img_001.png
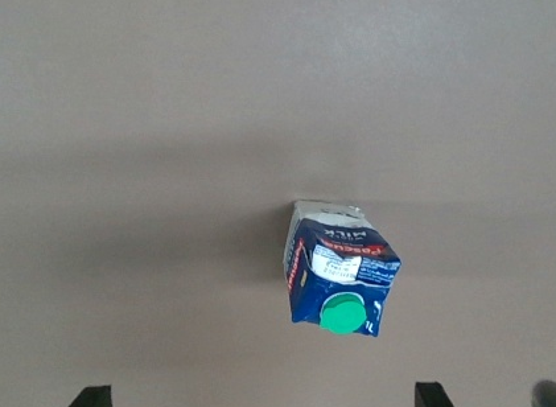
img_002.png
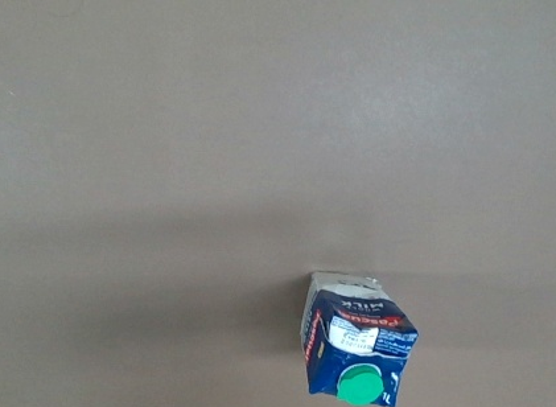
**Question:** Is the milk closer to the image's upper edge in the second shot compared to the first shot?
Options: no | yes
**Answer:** no

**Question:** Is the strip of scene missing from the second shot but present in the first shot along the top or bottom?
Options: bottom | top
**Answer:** bottom

